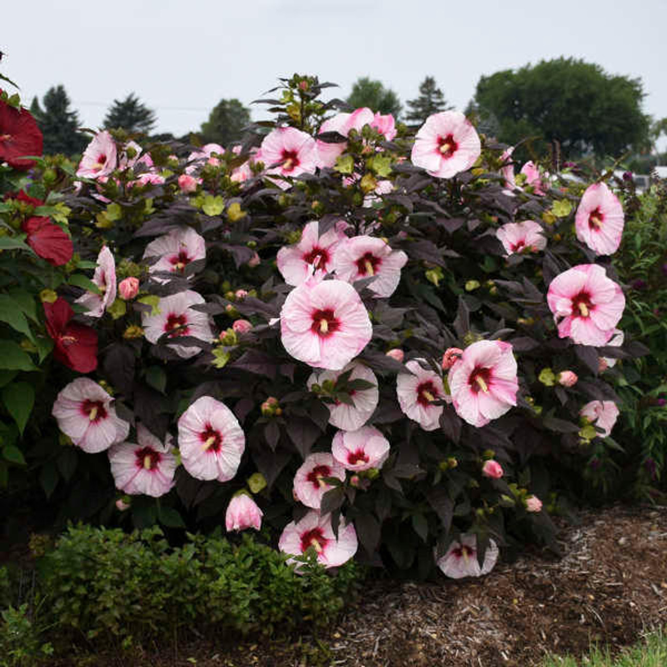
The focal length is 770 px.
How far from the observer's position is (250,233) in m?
2.90

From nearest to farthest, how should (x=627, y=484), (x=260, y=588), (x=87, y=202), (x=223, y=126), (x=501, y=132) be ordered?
(x=260, y=588) → (x=87, y=202) → (x=627, y=484) → (x=223, y=126) → (x=501, y=132)

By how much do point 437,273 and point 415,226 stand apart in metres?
0.22

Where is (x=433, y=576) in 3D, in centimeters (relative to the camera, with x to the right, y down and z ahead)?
(34, 82, 261)

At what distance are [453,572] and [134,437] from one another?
1122mm

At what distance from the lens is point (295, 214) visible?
2.68 metres

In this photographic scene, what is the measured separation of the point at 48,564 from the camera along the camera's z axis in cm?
219

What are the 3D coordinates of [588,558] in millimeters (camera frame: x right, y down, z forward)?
(891, 789, 2709)

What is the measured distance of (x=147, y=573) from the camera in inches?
84.3

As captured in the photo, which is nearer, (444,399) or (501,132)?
(444,399)

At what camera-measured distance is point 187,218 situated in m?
2.60

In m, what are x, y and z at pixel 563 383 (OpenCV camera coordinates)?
(0.76, 0.17, 2.56)

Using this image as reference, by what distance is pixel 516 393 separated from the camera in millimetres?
2342

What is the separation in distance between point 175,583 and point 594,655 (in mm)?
1189

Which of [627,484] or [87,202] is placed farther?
[627,484]

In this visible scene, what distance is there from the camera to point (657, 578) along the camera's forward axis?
2631mm

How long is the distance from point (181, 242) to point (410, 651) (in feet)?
4.83

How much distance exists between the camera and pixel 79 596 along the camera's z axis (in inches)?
83.5

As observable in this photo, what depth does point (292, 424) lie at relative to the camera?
7.28ft

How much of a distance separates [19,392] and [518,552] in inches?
69.6

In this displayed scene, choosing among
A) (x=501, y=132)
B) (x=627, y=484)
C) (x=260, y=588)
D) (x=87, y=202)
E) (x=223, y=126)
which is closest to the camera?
(x=260, y=588)

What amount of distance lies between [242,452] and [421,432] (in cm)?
56

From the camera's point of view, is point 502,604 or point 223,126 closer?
point 502,604
